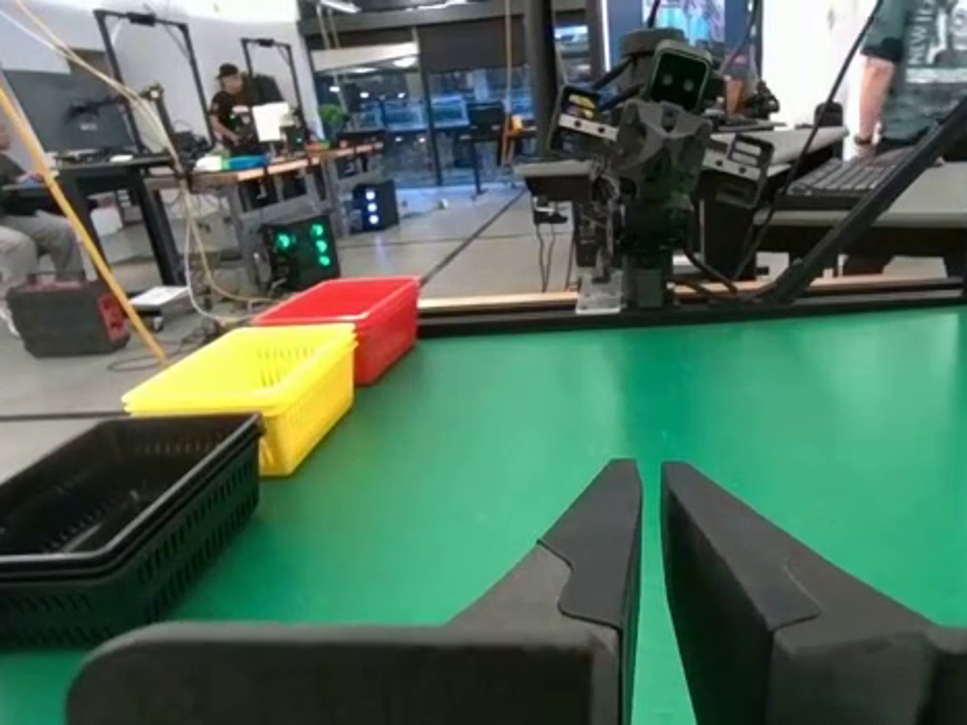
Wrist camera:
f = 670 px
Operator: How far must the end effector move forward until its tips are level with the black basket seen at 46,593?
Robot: 156 mm.
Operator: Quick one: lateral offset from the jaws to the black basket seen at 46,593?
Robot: 258 mm to the left.
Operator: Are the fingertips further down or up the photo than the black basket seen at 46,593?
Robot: Up.
